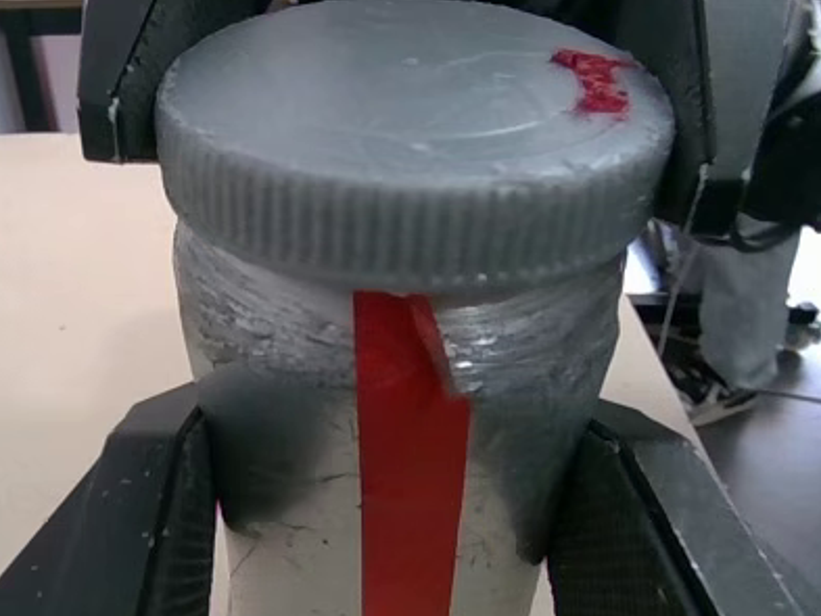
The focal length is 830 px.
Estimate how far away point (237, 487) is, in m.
0.086
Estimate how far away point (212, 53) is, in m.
0.081
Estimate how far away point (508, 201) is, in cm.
6.2
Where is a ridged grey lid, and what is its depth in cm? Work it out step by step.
Location: (383, 140)
Edges: (156, 131), (665, 158)
Apparent size = √((665 - 156)² + (158 - 131)²) = 510 px
Actual size ≈ 4.4 cm
Depth = focal length × actual size / apparent size = 830 × 4.4 / 510 = 7.2 cm
